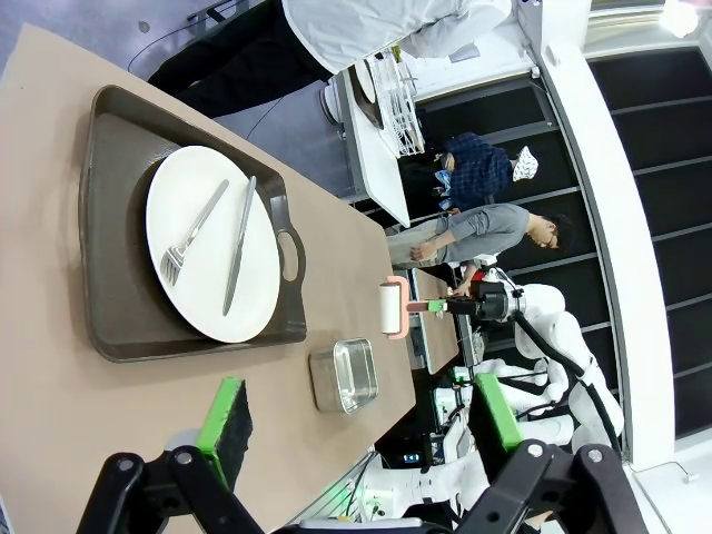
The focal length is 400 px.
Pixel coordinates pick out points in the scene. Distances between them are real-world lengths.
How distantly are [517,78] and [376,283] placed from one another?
15.755ft

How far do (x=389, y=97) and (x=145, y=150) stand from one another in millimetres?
1638

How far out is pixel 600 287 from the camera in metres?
4.02

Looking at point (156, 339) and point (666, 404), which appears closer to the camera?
point (156, 339)

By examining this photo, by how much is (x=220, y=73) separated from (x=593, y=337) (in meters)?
4.47

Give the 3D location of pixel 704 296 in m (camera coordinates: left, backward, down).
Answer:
(-3.817, -3.225, 0.254)

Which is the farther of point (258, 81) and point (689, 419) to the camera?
point (689, 419)

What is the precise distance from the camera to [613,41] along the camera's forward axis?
3.79 metres

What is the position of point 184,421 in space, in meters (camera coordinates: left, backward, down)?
(0.186, -0.393, 0.161)

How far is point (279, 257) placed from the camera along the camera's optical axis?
0.64 metres

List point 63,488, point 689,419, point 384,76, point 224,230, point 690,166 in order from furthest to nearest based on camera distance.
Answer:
point 690,166, point 689,419, point 384,76, point 224,230, point 63,488

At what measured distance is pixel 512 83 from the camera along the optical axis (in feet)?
15.17

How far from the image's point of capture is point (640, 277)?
3610mm

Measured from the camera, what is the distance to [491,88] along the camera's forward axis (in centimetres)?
475.0

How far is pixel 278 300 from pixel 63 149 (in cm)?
38.8

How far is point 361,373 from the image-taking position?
80.7cm

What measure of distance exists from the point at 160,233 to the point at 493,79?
5.30 metres

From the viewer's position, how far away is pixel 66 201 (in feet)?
1.01

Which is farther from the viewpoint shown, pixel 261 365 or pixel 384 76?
pixel 384 76

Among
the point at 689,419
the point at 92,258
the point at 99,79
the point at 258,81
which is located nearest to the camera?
the point at 92,258

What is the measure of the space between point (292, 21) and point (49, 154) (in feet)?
2.61

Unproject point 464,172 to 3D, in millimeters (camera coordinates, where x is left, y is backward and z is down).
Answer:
(-789, -2797, -725)

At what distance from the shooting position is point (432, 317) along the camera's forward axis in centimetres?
233.7
